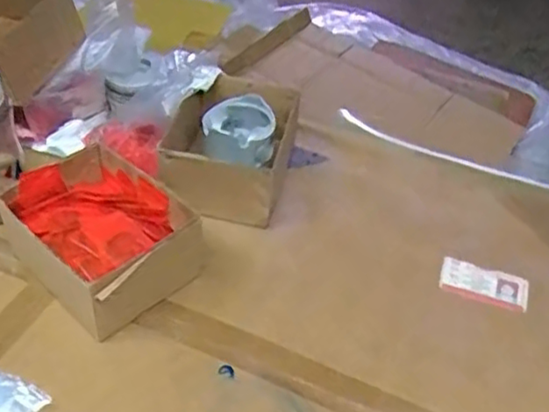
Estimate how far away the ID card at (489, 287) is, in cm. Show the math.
Edges: (440, 271), (528, 297)
Physical span ~ 10.2 cm
Apparent span = sqrt((528 - 440)**2 + (297 - 271)**2) = 92 px
Focal length ~ 660 px
Distance from the camera = focal length * physical span / apparent span = 660 * 10.2 / 92 = 73.2 cm
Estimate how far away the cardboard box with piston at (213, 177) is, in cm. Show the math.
Edges: (241, 77), (210, 216)
Physical span ~ 18.5 cm
Apparent span = sqrt((241 - 210)**2 + (216 - 77)**2) = 142 px
Distance from the camera = focal length * physical span / apparent span = 660 * 18.5 / 142 = 86.0 cm
